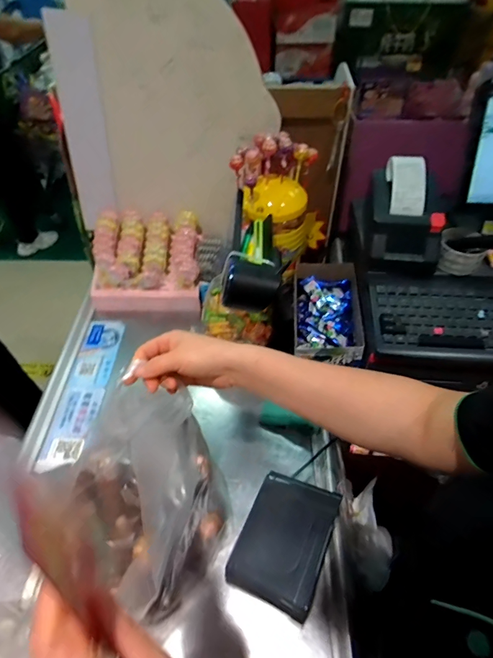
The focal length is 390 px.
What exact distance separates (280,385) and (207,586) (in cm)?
33.4

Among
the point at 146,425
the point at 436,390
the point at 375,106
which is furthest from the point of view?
the point at 375,106

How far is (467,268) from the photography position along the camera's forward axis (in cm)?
68.6

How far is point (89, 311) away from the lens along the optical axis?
87.3 cm

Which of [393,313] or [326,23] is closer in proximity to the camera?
[393,313]

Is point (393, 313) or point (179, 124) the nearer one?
point (393, 313)

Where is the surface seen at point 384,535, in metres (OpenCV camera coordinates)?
(0.270, 0.405, 0.764)

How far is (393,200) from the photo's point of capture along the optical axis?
2.280 ft

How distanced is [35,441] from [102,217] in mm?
477

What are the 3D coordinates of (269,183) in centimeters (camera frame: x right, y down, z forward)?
(4.3, -27.3, 73.3)

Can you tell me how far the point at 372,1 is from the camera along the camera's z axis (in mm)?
1879

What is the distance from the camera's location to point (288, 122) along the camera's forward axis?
2.523 ft

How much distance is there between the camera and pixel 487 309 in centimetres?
66.2

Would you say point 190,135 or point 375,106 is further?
point 375,106

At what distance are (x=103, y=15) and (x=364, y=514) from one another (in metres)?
0.915

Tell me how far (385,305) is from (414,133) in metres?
0.468

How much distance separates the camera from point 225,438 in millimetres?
674

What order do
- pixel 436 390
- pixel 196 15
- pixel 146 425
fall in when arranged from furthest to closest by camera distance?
pixel 196 15, pixel 146 425, pixel 436 390

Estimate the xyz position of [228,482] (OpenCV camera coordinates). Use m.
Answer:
(-0.028, 0.246, 0.625)

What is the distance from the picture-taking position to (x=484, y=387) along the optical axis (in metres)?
0.673

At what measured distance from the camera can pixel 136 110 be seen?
29.41 inches

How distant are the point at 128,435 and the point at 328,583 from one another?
33.3cm

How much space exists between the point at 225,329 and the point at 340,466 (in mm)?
295
